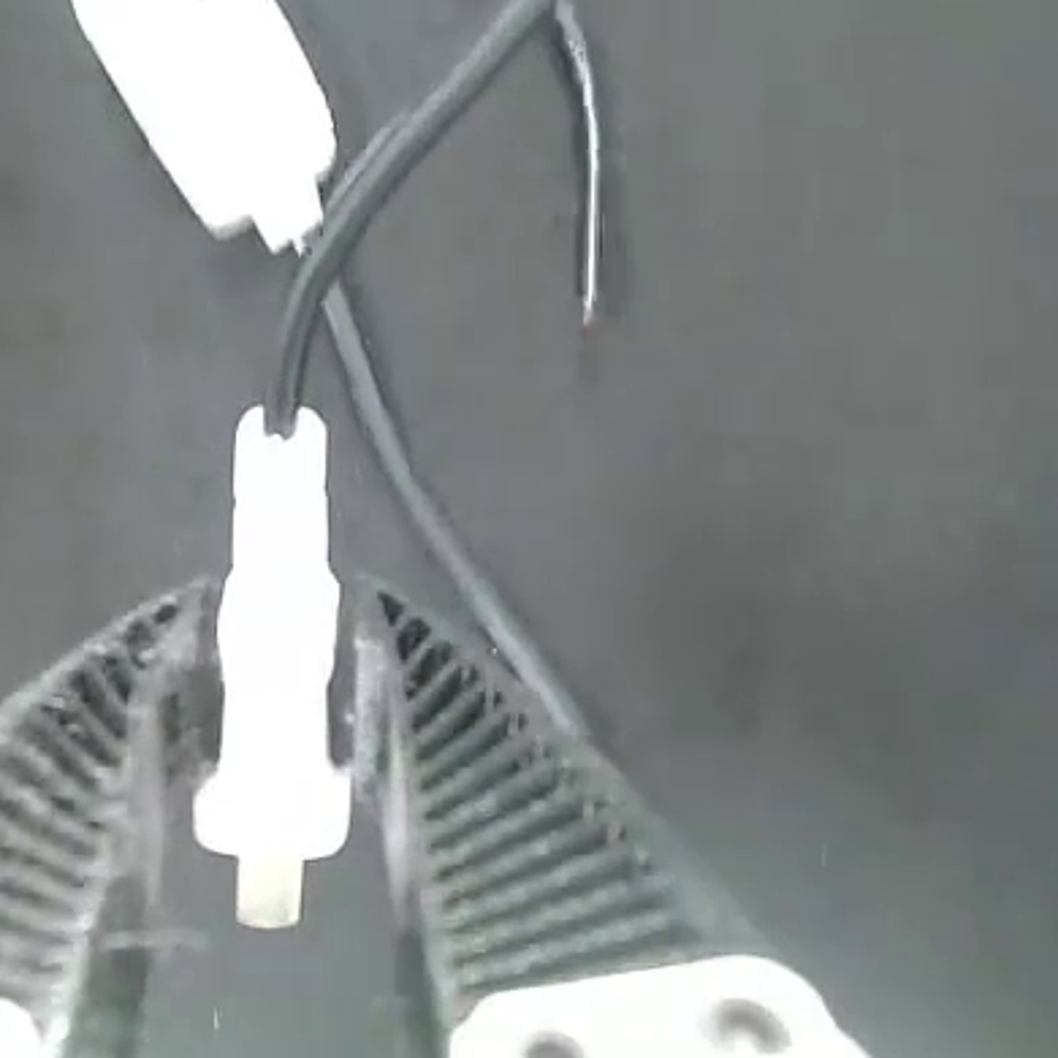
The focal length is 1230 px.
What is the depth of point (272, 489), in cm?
13.5
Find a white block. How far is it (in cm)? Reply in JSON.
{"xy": [193, 58], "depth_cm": 21.2}
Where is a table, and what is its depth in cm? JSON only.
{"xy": [910, 638], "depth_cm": 24.3}
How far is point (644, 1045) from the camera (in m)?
0.074
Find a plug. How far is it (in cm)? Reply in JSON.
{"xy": [278, 503], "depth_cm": 13.4}
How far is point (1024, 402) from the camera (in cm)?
24.6
